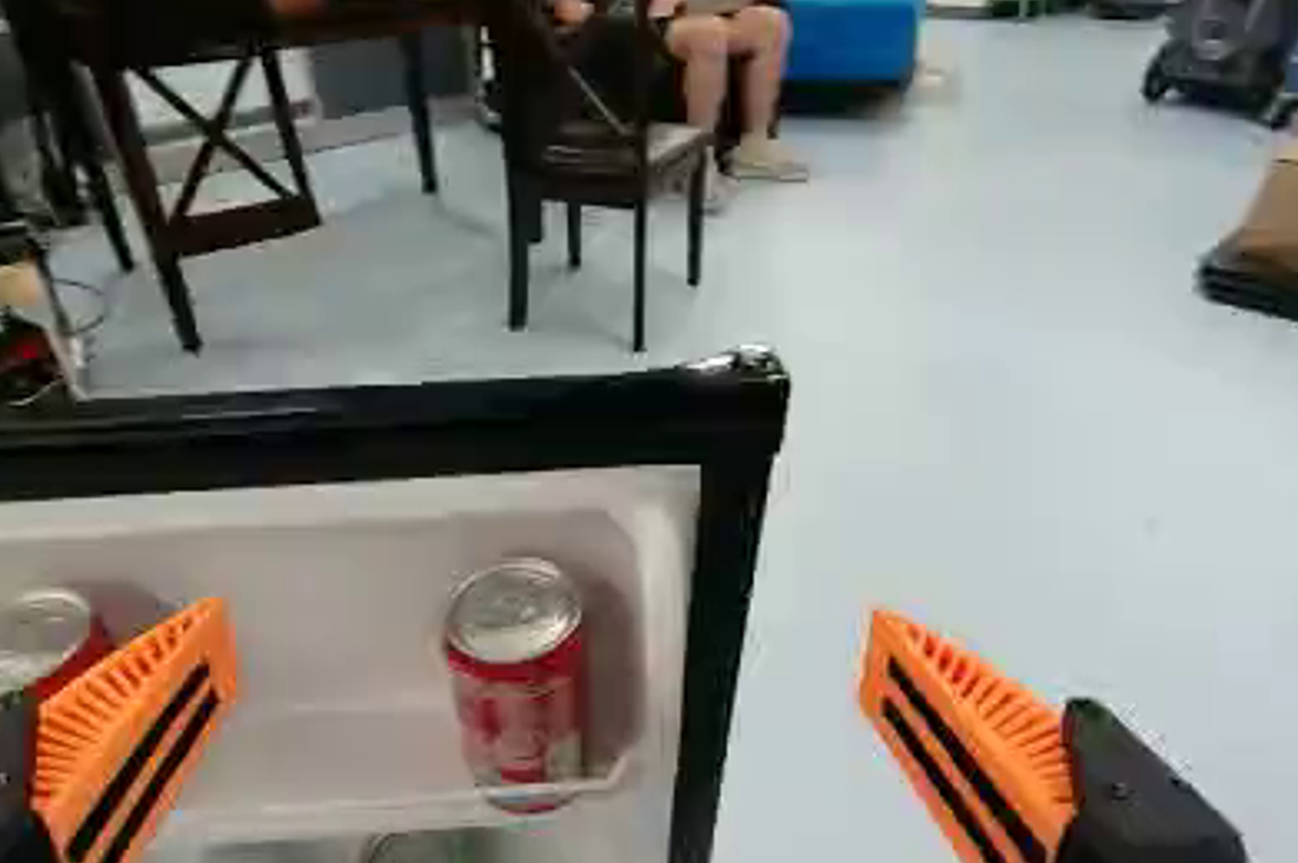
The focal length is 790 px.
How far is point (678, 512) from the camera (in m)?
0.318
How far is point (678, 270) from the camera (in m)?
2.423
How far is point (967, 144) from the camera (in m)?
3.397
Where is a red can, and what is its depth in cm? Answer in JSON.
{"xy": [516, 619], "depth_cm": 30.2}
